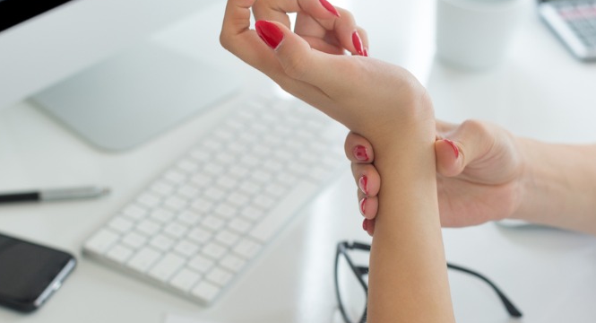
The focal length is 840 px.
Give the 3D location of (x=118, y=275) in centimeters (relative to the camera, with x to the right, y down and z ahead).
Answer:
(-16, 10, 75)

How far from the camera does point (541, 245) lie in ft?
2.70

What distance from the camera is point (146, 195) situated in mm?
818

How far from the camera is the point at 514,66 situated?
3.51 ft

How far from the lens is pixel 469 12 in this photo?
991 mm

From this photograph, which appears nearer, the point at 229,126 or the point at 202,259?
the point at 202,259

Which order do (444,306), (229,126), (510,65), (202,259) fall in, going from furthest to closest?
(510,65), (229,126), (202,259), (444,306)

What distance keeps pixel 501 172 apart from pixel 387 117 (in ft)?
0.53

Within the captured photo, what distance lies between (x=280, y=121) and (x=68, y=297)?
0.31 m

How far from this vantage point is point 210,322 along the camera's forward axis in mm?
710

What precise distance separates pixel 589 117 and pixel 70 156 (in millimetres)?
594

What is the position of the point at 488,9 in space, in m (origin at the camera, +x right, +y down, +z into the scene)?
(0.22, -0.18, 0.98)

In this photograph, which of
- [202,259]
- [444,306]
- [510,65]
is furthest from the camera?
[510,65]

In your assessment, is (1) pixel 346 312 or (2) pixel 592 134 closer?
(1) pixel 346 312

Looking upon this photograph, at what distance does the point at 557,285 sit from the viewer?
0.78 meters

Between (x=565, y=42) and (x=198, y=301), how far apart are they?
2.11 feet

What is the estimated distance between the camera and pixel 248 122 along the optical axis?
920 mm

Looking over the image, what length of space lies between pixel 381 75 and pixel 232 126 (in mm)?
297

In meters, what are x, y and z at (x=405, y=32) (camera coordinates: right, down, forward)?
(0.14, -0.17, 1.11)

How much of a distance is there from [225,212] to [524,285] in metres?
0.29

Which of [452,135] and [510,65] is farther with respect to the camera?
[510,65]

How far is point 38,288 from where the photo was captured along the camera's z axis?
714 mm

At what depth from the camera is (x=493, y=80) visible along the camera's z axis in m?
1.04
